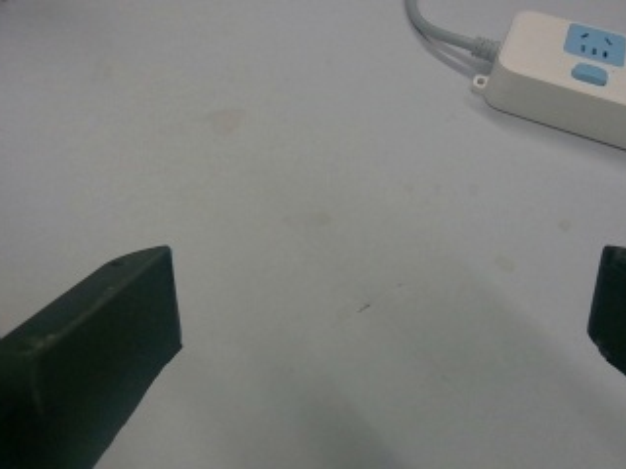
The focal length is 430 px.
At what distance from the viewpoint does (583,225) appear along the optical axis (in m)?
0.204

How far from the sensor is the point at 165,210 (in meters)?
0.213

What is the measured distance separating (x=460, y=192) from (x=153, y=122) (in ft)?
0.572

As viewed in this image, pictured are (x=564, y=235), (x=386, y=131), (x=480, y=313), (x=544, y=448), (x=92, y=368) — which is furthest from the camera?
(x=386, y=131)

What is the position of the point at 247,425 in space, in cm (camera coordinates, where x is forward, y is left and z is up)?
(15.8, 2.4, -7.0)

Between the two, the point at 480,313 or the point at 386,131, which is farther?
the point at 386,131

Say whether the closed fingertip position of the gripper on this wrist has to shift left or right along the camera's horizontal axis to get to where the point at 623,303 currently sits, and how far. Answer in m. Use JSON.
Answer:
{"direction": "right", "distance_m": 0.043}

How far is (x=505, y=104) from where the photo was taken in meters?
0.244

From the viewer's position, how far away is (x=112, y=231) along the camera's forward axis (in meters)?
0.206

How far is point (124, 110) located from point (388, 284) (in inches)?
7.16

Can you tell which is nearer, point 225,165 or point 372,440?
point 372,440

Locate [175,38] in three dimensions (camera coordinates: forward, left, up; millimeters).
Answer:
(292, 92, 132)

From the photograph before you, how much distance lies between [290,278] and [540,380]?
0.112 meters

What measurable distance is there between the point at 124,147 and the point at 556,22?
26.7 centimetres

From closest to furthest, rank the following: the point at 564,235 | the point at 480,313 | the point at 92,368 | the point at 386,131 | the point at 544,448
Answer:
1. the point at 92,368
2. the point at 544,448
3. the point at 480,313
4. the point at 564,235
5. the point at 386,131

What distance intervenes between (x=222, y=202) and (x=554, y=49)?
0.683ft

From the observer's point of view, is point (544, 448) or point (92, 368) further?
point (544, 448)

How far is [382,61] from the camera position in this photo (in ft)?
0.913

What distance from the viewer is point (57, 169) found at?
0.229m

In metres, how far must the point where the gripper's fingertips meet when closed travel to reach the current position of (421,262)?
0.089

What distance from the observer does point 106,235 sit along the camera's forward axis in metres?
0.205

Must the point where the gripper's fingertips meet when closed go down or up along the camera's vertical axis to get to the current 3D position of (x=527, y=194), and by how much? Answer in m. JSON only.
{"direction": "up", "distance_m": 0.028}

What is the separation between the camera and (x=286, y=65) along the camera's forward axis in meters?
0.276

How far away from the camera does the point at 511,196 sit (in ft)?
0.706

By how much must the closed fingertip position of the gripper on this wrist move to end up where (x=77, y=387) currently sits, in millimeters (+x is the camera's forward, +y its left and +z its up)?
(-46, 52, -16)

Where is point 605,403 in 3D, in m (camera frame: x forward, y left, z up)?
(0.157, -0.115, -0.067)

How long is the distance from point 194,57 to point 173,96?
1.57 inches
